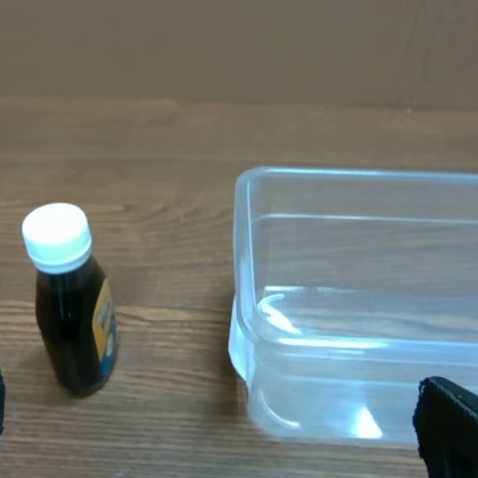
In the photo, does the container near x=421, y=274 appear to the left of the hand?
no
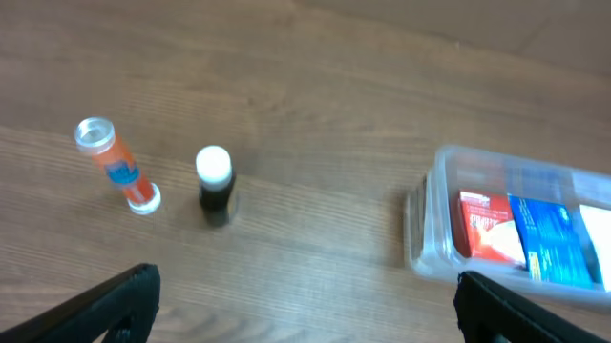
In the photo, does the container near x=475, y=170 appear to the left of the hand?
no
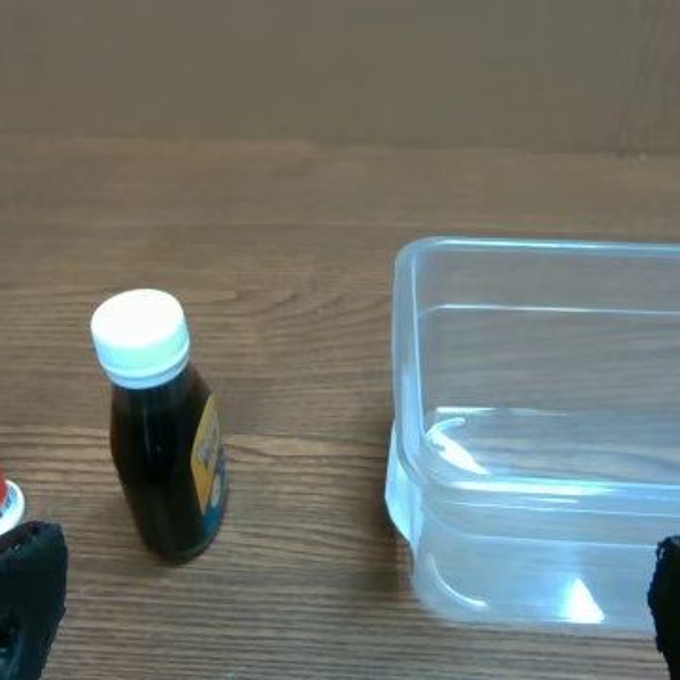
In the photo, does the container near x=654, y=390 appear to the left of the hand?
no
